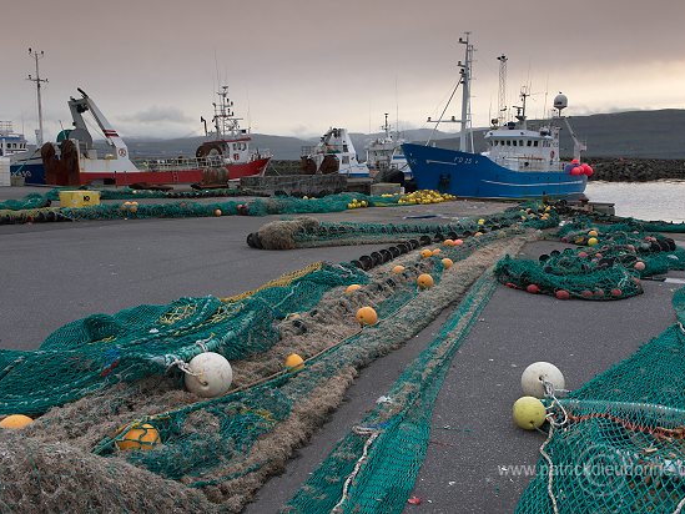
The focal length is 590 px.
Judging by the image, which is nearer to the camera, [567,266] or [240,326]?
[240,326]

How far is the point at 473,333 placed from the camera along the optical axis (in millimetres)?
4668

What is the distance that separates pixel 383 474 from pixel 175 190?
24.2 meters

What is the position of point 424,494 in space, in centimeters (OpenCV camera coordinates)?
(34, 97, 243)

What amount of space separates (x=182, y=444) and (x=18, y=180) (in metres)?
32.4

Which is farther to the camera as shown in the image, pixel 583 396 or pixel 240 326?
pixel 240 326

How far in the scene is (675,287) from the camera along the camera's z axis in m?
6.31

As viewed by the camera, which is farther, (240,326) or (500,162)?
(500,162)

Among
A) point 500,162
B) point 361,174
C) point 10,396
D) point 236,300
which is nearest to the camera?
point 10,396

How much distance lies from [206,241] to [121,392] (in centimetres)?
741

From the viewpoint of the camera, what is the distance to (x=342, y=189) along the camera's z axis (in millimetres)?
28469

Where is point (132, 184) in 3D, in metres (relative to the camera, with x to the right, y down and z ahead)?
(-9.68, -3.37, 27.46)

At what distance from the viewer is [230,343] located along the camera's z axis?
3.34m

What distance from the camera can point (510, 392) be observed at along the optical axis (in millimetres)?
3481

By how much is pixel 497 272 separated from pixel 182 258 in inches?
170

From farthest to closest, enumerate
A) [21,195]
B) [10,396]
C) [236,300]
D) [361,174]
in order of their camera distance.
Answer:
1. [361,174]
2. [21,195]
3. [236,300]
4. [10,396]

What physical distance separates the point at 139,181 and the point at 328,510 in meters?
29.4

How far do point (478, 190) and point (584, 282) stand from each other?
69.5ft

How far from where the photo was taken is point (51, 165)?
28.9m

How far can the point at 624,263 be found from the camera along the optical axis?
22.4ft

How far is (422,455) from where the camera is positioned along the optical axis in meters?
2.71

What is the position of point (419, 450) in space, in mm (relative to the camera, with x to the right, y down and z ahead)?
(357, 895, 2732)

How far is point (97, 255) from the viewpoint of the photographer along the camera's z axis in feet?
28.1
